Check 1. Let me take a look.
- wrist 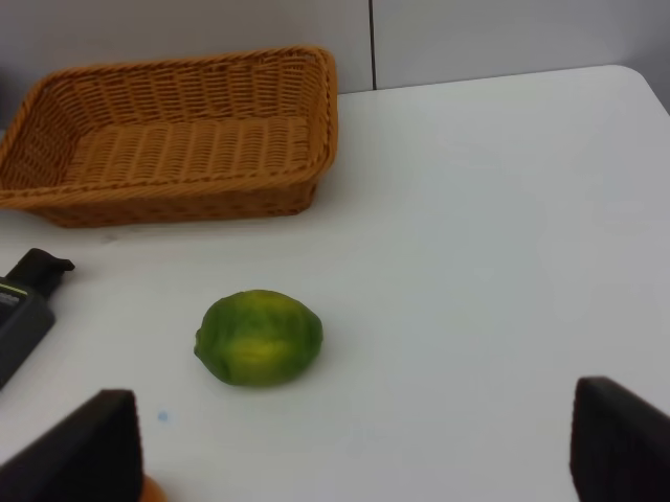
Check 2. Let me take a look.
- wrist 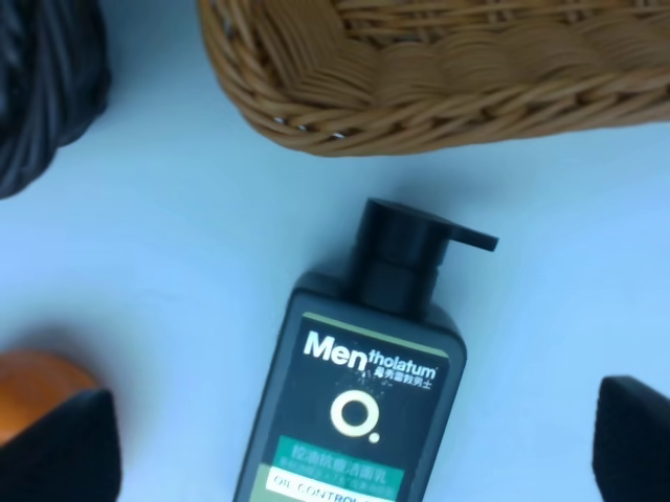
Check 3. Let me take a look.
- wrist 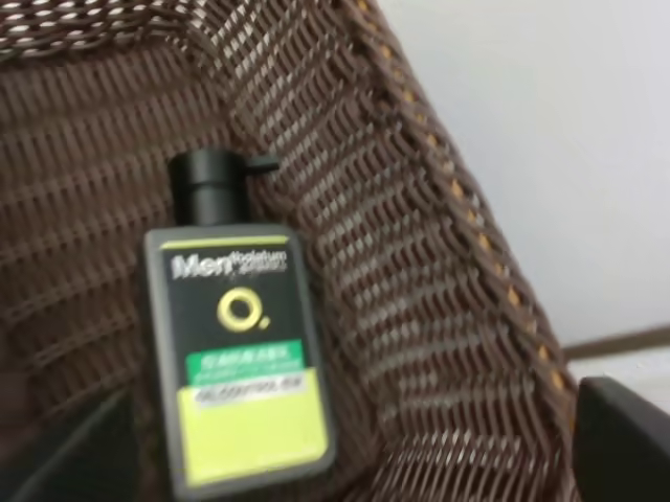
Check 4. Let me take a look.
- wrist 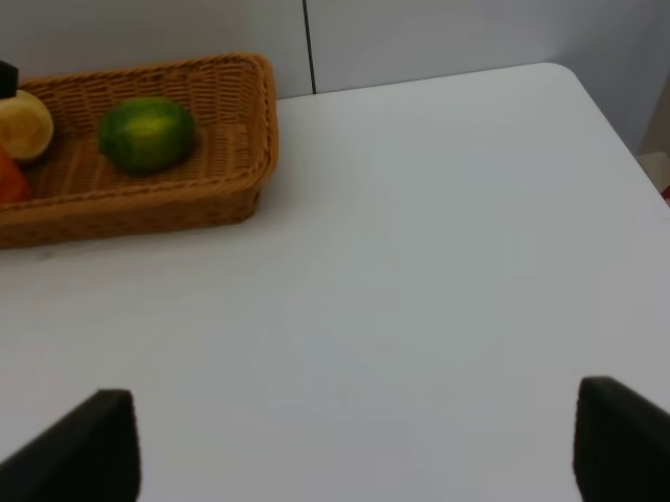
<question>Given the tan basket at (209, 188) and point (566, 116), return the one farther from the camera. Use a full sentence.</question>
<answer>Ranking the tan basket at (209, 188) and point (566, 116) by depth, the farther comes out as point (566, 116).</answer>
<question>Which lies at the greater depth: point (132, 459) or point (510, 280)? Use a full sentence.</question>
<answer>In this photo, of point (132, 459) and point (510, 280), the more distant one is point (510, 280).</answer>
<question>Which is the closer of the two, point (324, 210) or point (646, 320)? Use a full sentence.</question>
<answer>Point (324, 210) and point (646, 320) differ in depth, and the closer of them is point (646, 320).</answer>
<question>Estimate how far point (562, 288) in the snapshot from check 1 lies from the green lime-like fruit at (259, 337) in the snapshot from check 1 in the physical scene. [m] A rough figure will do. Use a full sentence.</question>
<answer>Going straight from the green lime-like fruit at (259, 337) in the snapshot from check 1 to point (562, 288) in the snapshot from check 1 covers 0.23 m.</answer>
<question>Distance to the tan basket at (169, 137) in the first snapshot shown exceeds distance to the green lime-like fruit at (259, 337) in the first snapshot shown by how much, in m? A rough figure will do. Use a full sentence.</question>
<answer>Taking the green lime-like fruit at (259, 337) in the first snapshot shown as the reference, the tan basket at (169, 137) in the first snapshot shown is farther away by 0.23 m.</answer>
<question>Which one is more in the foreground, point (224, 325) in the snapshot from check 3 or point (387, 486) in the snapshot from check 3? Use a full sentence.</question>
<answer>Of point (224, 325) in the snapshot from check 3 and point (387, 486) in the snapshot from check 3, the shallower in depth is point (224, 325) in the snapshot from check 3.</answer>
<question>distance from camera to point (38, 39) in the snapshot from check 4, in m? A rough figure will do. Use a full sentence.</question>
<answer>The camera sees point (38, 39) in the snapshot from check 4 at a depth of 0.60 m.</answer>
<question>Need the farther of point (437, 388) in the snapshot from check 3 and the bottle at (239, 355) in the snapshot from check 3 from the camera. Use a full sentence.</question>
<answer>Of point (437, 388) in the snapshot from check 3 and the bottle at (239, 355) in the snapshot from check 3, the one sitting further away is point (437, 388) in the snapshot from check 3.</answer>
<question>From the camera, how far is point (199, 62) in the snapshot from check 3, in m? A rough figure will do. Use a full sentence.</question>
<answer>Point (199, 62) in the snapshot from check 3 has a depth from the camera of 0.30 m.</answer>
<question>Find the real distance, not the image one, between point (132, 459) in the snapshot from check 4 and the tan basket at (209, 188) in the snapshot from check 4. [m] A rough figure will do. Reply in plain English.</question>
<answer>Straight-line distance, point (132, 459) in the snapshot from check 4 to the tan basket at (209, 188) in the snapshot from check 4: 0.38 m.</answer>
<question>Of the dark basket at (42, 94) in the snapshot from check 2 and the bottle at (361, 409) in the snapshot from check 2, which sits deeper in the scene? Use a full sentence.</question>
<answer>Of the two, the dark basket at (42, 94) in the snapshot from check 2 and the bottle at (361, 409) in the snapshot from check 2, the farther is the bottle.</answer>
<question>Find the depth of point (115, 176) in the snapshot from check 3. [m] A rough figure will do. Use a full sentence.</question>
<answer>The z-distance from the camera to point (115, 176) in the snapshot from check 3 is 0.27 m.</answer>
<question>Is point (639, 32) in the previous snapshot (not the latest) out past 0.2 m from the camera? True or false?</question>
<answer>true</answer>
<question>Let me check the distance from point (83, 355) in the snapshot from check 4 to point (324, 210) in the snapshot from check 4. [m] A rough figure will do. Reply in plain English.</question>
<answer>Straight-line distance, point (83, 355) in the snapshot from check 4 to point (324, 210) in the snapshot from check 4: 0.22 m.</answer>
